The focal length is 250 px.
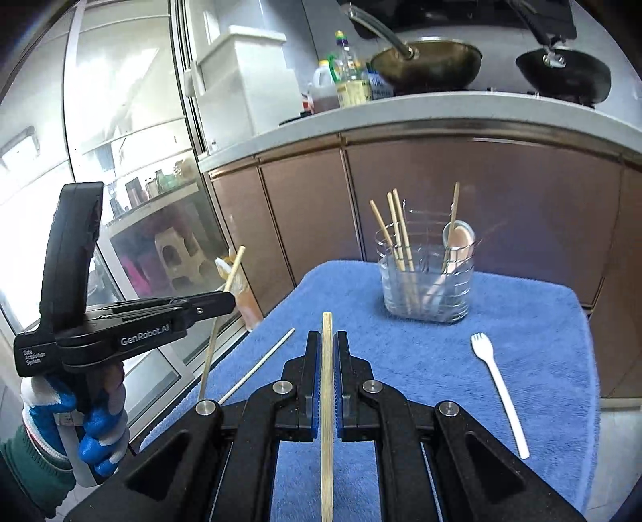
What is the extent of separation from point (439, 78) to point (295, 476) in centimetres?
82.0

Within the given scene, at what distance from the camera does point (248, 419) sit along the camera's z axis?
6.3cm

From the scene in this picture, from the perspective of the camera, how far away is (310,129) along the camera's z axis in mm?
454

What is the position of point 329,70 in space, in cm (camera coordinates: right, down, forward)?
(0.8, -66.9, 61.2)

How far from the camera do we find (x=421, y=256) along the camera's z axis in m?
0.34

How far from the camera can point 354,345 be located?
1.199ft

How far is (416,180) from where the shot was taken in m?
0.41

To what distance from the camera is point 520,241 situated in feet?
1.15

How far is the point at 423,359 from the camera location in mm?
310

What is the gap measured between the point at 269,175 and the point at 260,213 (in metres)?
0.14

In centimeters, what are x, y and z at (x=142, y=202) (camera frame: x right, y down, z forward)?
(-73.3, -28.4, 75.1)

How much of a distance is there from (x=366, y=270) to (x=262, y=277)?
1.506 feet

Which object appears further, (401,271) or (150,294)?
(150,294)

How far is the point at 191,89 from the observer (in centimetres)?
56.7

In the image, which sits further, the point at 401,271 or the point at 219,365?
the point at 219,365

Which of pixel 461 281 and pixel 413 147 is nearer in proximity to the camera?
pixel 461 281

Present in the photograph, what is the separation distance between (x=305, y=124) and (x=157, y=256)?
2.655 feet

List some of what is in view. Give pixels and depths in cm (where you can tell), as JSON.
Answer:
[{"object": "clear utensil holder", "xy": [427, 285]}, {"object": "white plastic fork", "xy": [500, 386], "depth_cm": 22.7}]
